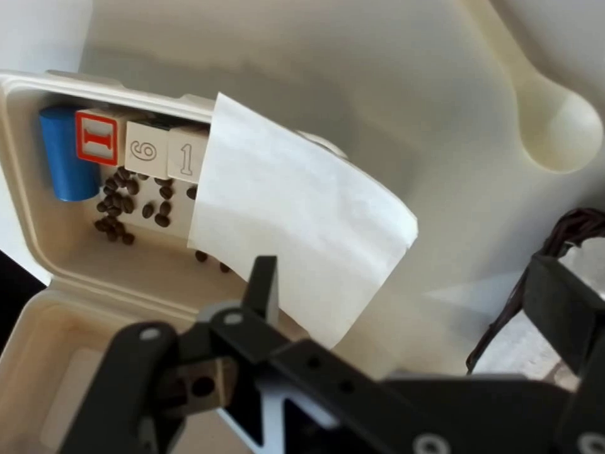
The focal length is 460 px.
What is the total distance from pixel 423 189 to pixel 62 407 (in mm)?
320

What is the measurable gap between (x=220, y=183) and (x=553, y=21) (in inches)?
7.49

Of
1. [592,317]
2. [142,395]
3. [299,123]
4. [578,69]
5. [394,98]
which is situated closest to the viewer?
[142,395]

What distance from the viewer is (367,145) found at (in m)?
0.28

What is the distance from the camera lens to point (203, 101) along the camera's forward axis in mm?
244

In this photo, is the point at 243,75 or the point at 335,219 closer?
the point at 335,219

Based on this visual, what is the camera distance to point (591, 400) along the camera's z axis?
0.255 ft

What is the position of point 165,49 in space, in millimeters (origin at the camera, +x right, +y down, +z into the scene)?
(-84, -109, 287)

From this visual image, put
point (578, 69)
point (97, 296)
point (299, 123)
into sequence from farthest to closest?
point (97, 296) > point (299, 123) > point (578, 69)

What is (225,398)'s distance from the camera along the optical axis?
0.384ft

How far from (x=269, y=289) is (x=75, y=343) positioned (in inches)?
12.07

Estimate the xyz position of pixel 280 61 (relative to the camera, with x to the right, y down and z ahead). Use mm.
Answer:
(-12, -96, 268)

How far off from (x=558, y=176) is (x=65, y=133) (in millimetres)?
302

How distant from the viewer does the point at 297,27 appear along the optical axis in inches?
10.07

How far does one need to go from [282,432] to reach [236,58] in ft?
0.76

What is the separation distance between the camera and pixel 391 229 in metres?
0.24

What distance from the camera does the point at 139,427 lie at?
0.08 meters

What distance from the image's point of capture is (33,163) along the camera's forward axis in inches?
12.81

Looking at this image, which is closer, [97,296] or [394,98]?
[394,98]

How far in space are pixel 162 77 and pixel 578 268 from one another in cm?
25.8

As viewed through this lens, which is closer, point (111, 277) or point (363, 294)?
point (363, 294)

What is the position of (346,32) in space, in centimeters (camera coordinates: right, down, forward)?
(2.4, -10.5, 24.9)

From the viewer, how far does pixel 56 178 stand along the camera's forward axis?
32.7 cm
